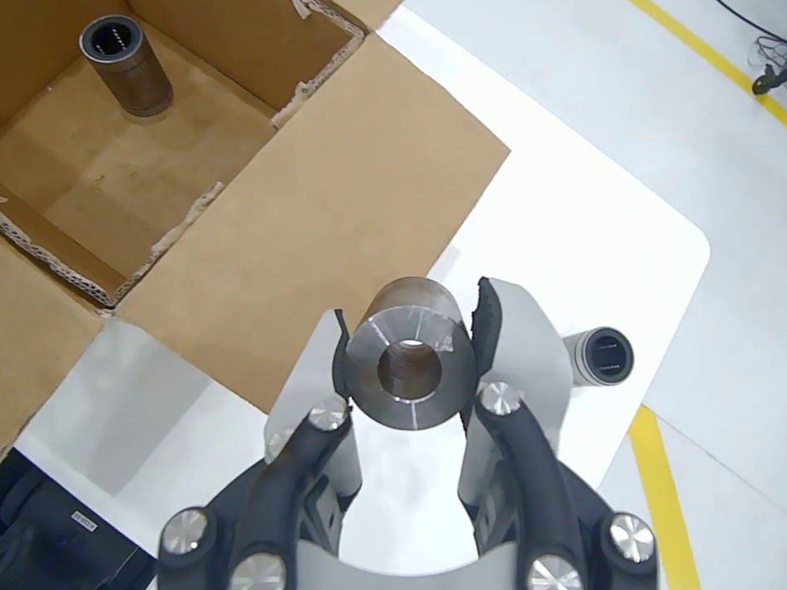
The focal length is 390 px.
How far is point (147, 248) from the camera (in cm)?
34.6
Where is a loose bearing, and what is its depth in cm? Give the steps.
Location: (599, 355)
Opposite edges: (593, 328), (609, 386)
Span in pixels = √((609 - 593)² + (386 - 328)²) = 60 px
Physical span ≈ 5.1 cm
Distance from the camera = focal length × physical span / span in pixels = 390 × 5.1 / 60 = 33.1 cm
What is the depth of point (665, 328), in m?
0.430
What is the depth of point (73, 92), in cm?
36.3
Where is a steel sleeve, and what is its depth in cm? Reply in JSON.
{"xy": [409, 376], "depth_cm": 10.7}
